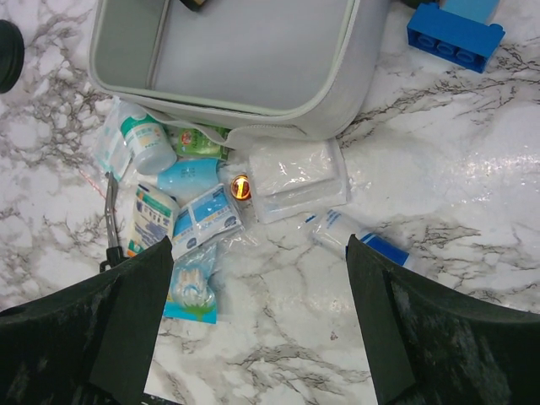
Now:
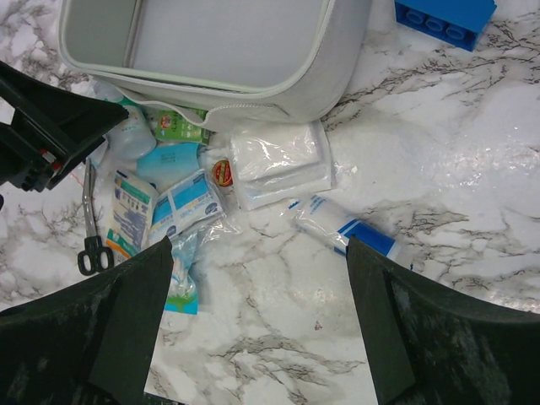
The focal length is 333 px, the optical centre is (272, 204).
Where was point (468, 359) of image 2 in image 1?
on the gripper
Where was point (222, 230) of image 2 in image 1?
[241, 243]
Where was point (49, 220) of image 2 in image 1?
[72, 231]
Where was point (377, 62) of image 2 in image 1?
[390, 82]
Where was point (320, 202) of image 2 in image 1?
[336, 216]
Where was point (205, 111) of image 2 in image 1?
[225, 129]
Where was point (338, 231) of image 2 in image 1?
hidden
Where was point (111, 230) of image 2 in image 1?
[132, 241]
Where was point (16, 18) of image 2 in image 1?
[44, 40]
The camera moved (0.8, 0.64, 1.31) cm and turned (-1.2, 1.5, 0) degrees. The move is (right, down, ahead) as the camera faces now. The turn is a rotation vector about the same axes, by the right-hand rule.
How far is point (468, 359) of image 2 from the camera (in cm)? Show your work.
In image 1: it moves with the camera, so can't triangulate
Estimated depth ≈ 5.8 cm
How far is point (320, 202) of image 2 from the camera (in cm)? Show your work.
In image 1: (336, 216)
Lens distortion: small
With the camera's turn undone = (336, 216) rotated by (1.2, -1.5, 0) degrees = (327, 209)
Parallax in x = 327 - 320 = 7 px, too small to triangulate
Estimated depth ≈ 27.6 cm
